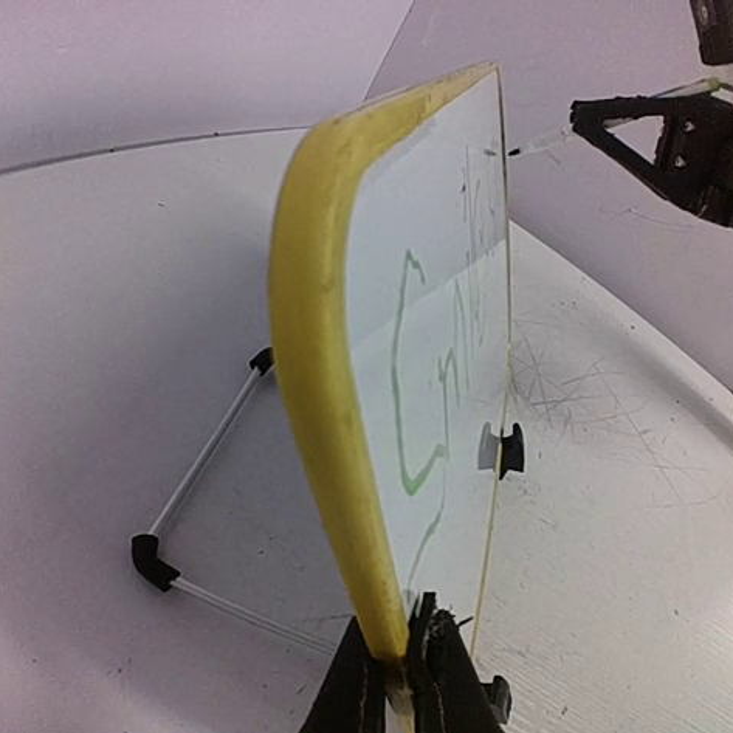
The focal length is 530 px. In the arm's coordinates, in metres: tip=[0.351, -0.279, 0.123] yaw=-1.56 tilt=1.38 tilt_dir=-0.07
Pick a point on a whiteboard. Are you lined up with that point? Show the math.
Whiteboard: at (389, 259)
Going straight down, the gripper lands at: (406, 629)
Error right in the image ≈ -0.029 m
Error up in the image ≈ 0.024 m
Image right, in the arm's axes = (cos(yaw), sin(yaw)) = (cos(-1.56), sin(-1.56)) = (0.011, -1.000)
Image up, in the arm's axes = (-sin(yaw), cos(yaw)) = (1.000, 0.011)
Move = error right * image right + error up * image up = -0.029 * (0.011, -1.000) + 0.024 * (1.000, 0.011) = (0.024, 0.029) m
Goal = tip + move = (0.351, -0.279) + (0.024, 0.029) = (0.375, -0.250) m
Length of the move = sqrt(0.024^2 + 0.029^2) = 0.038 m
Lined up (within 0.02 m)? 0.038 >= 0.02, so no
